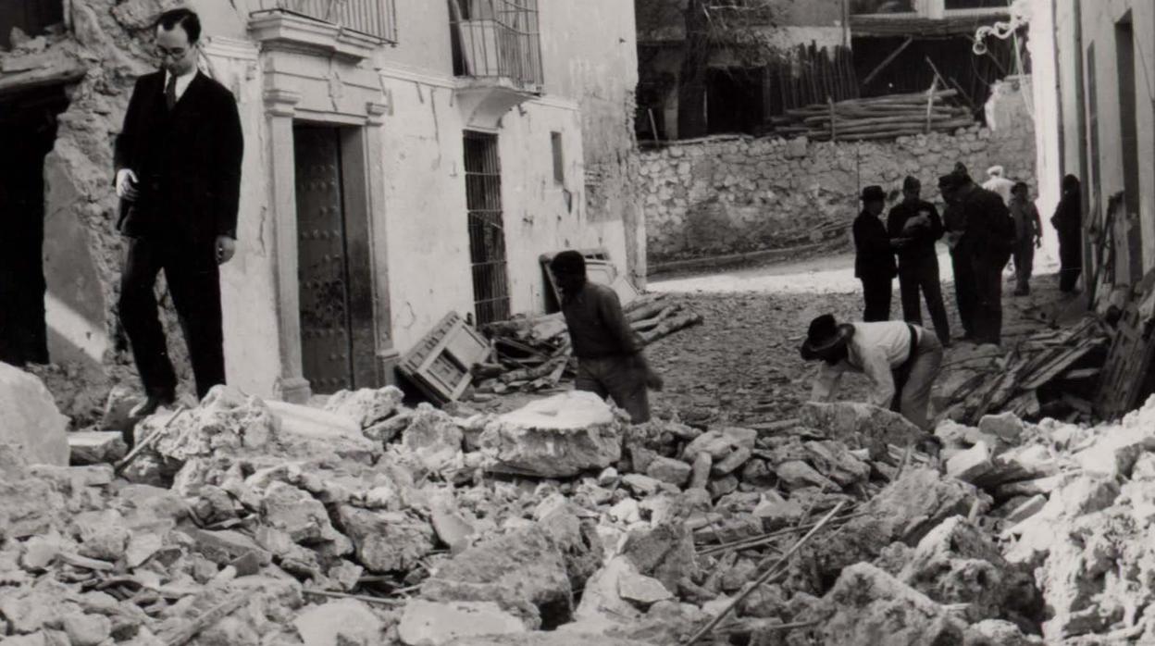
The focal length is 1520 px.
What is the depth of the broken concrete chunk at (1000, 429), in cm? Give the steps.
Edge pixels: (979, 420), (1021, 438)
True span ≈ 25.9 cm
Apparent span = √((1021 − 979)² + (438 − 420)²) = 46 px
Distance = focal length × true span ÷ apparent span = 1520 × 25.9 ÷ 46 = 855.8 cm
